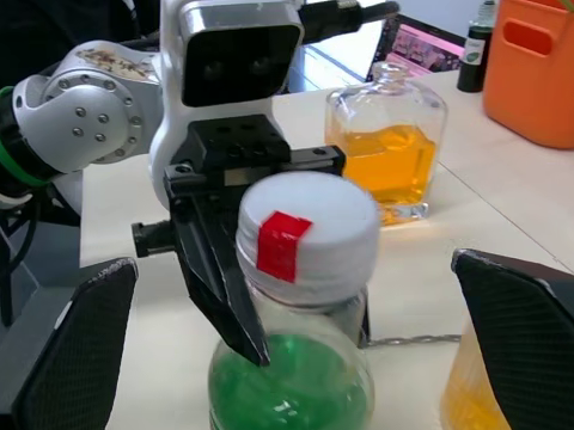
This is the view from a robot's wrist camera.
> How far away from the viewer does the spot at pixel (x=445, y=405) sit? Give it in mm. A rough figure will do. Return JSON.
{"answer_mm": 280}
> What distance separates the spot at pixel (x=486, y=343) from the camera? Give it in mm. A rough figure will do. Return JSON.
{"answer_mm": 93}
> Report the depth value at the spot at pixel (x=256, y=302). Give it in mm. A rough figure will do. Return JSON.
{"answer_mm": 129}
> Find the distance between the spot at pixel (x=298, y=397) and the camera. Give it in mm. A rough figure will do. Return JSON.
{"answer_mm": 143}
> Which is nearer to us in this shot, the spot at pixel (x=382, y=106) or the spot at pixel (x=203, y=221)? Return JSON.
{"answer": "spot at pixel (x=203, y=221)"}
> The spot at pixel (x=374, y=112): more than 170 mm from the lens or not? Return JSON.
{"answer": true}
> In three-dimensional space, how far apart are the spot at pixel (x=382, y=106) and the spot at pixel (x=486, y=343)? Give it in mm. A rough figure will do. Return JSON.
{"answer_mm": 327}
